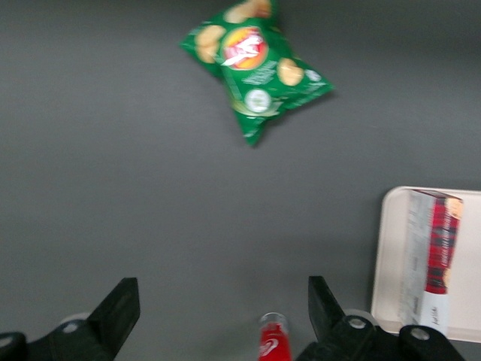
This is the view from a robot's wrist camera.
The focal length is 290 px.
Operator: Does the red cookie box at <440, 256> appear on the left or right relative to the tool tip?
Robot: Right
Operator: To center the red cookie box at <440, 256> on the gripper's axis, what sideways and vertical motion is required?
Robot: Right by 12 inches, then down by 4 inches
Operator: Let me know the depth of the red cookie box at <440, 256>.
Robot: 17 inches
